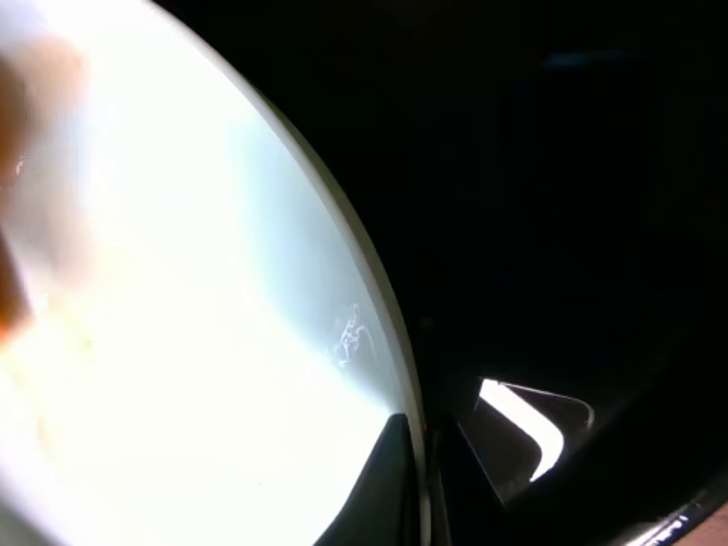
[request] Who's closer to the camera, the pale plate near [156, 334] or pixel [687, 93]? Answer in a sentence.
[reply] Checking the pale plate near [156, 334] against pixel [687, 93], the one with less depth is pixel [687, 93].
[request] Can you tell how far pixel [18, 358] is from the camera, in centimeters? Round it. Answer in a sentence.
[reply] The depth of pixel [18, 358] is 16 centimeters.
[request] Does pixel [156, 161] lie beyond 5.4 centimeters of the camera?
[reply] yes
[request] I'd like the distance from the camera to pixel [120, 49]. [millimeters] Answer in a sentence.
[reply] Seen from the camera, pixel [120, 49] lies at a depth of 118 millimeters.
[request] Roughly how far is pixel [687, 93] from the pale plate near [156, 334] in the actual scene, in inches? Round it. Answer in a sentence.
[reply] The distance of pixel [687, 93] from the pale plate near [156, 334] is about 5 inches.
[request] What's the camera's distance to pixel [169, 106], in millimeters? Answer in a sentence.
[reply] The camera sees pixel [169, 106] at a depth of 118 millimeters.
